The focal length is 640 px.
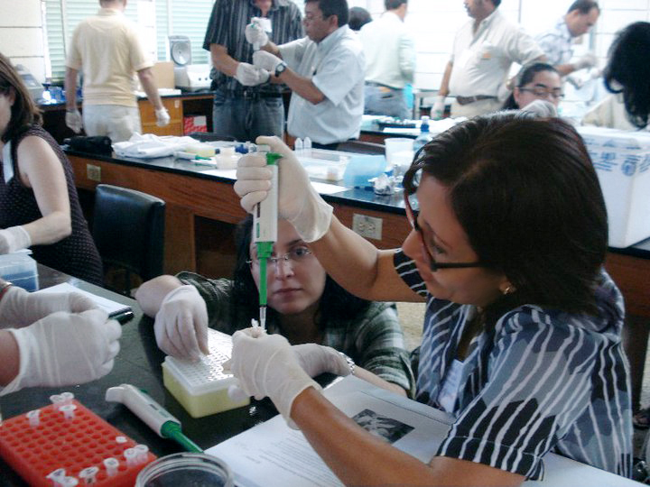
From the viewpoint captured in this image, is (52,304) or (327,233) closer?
(52,304)

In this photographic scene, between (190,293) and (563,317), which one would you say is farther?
(190,293)

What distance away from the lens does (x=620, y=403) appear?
0.84 meters

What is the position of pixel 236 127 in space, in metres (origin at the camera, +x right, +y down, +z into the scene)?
(-0.56, -0.73, 4.01)

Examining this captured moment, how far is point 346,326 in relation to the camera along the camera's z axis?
1.47 m

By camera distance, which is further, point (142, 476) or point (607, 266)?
point (607, 266)

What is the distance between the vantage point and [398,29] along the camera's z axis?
5.04 m

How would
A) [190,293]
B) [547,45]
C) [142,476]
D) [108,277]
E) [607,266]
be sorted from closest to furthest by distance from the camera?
[142,476] → [190,293] → [607,266] → [108,277] → [547,45]

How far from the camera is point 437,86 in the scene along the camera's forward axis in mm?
6805

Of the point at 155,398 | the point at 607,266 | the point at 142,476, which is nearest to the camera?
the point at 142,476

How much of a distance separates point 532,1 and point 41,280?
576 centimetres

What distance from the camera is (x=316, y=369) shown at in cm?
105

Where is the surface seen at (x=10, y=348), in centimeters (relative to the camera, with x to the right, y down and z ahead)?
(-40, 13, 81)

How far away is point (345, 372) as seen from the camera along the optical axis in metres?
1.08

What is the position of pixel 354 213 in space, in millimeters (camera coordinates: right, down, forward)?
(104, -108, 2270)

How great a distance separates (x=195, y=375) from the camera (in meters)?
0.98

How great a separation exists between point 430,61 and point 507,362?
6.50 m

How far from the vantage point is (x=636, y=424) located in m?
2.15

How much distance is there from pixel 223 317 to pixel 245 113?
8.59ft

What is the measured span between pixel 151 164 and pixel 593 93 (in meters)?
3.93

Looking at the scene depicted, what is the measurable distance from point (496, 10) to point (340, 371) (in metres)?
3.81

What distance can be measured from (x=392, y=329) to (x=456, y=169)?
2.21 feet

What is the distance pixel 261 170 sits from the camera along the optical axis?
1.04 meters
